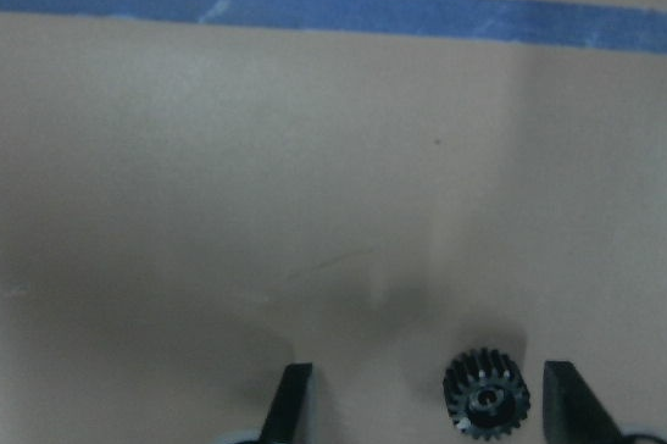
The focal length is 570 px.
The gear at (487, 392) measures 2 cm across.
